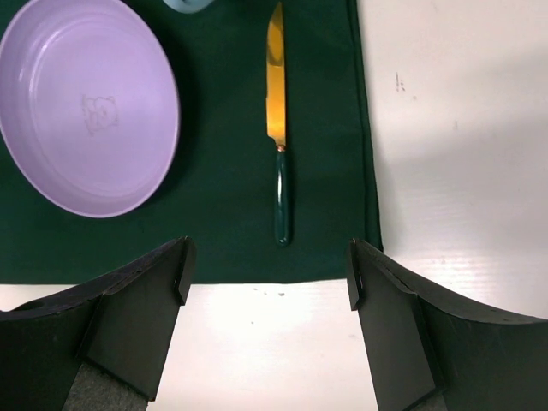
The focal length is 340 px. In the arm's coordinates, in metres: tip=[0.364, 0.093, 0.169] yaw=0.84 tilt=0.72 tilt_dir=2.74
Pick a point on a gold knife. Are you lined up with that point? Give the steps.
Gold knife: pixel (276, 128)
Where the gripper would land if it went straight down: (321, 194)
Gap right in the picture ≈ -0.039 m
Gap up in the picture ≈ 0.054 m
Picture right, in the arm's axes = (cos(yaw), sin(yaw)) = (cos(0.84), sin(0.84)) = (0.667, 0.745)
Picture up, in the arm's axes = (-sin(yaw), cos(yaw)) = (-0.745, 0.667)
Move = gap right × picture right + gap up × picture up = -0.039 × (0.667, 0.745) + 0.054 × (-0.745, 0.667) = (-0.066, 0.007) m
New position = tip + move = (0.364, 0.093) + (-0.066, 0.007) = (0.298, 0.100) m
Distance to move = √((-0.066)² + 0.007²) = 0.066 m
Lined up (within 0.02 m)? 0.066 ≥ 0.02, so no
